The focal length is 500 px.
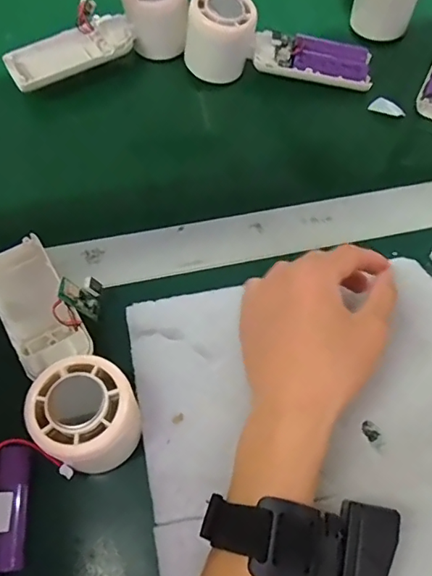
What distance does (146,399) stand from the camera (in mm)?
308

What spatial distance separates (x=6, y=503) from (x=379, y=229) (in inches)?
12.33

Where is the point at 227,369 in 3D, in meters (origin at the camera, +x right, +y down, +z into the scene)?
(0.007, 0.052, 0.314)

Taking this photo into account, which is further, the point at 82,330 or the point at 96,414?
the point at 82,330

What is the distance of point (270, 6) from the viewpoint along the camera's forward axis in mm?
602

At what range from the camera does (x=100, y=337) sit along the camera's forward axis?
333mm

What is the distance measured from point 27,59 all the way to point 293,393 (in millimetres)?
377

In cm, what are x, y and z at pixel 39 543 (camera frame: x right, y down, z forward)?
(-10.1, 14.7, 28.0)

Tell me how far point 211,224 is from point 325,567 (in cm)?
24.5

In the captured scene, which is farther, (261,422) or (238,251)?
(238,251)

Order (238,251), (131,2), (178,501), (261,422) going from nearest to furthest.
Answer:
(261,422) < (178,501) < (238,251) < (131,2)

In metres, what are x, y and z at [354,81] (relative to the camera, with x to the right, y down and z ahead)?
(0.121, -0.179, 0.443)

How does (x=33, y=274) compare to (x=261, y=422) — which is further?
(x=33, y=274)

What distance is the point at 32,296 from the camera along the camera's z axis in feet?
1.09

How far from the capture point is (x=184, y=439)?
11.57 inches

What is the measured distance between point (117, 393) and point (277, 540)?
112 millimetres

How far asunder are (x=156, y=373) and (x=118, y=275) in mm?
86

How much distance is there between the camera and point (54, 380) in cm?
27.3

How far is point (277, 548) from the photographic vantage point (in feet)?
0.70

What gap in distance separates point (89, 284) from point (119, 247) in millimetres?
57

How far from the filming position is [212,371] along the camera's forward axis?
31.4 cm

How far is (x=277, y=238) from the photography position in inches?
14.85

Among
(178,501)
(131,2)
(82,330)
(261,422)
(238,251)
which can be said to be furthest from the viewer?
(131,2)
